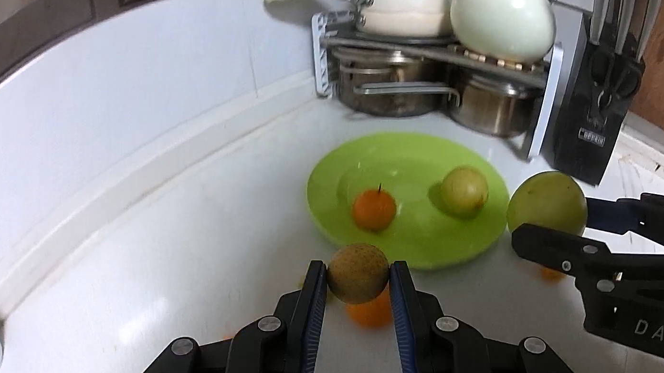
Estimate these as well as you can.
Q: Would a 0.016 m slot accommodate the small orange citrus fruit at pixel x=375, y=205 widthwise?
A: no
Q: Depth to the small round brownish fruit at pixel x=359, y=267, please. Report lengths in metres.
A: 0.111 m
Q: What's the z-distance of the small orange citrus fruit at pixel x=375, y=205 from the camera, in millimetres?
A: 259 mm
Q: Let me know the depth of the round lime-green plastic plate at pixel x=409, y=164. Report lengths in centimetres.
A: 35.9 cm
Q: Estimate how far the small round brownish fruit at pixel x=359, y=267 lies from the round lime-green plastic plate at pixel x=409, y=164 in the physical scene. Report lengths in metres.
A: 0.263 m
